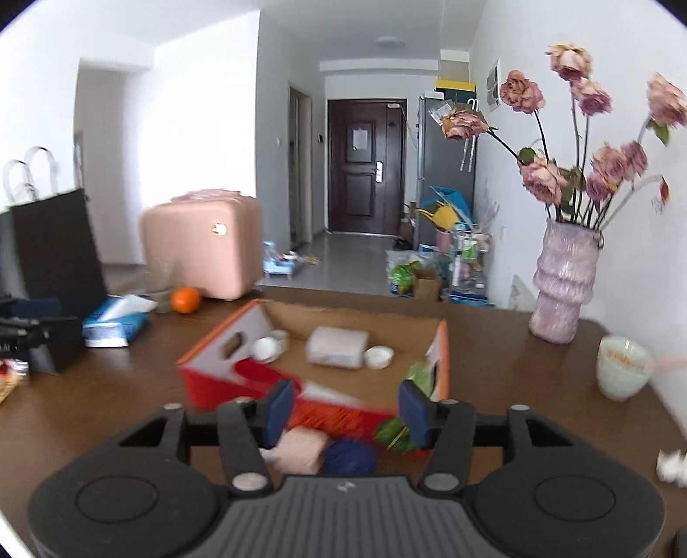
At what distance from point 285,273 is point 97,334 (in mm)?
2671

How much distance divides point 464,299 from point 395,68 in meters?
3.56

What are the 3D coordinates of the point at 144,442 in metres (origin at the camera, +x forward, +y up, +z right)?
(0.067, -0.042, -0.054)

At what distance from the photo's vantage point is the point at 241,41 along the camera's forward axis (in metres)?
2.35

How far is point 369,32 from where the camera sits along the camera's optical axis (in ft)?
9.30

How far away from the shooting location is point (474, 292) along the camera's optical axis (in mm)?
2081

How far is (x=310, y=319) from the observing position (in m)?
0.55

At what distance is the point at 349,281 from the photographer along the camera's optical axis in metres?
3.14

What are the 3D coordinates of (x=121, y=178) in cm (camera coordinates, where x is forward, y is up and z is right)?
(305.4, 124.4, -259.4)

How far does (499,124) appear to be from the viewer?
1.83 meters

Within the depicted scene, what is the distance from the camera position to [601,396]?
37.9 centimetres

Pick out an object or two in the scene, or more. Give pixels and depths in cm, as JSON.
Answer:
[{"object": "blue spiky ball", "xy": [349, 458], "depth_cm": 29.9}]

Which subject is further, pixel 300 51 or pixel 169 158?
pixel 300 51

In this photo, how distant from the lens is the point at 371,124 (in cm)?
441.4

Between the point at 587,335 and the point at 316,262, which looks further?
the point at 316,262

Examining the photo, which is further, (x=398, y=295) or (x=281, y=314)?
(x=398, y=295)

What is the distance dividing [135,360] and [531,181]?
0.70 metres

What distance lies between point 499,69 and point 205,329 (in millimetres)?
2260
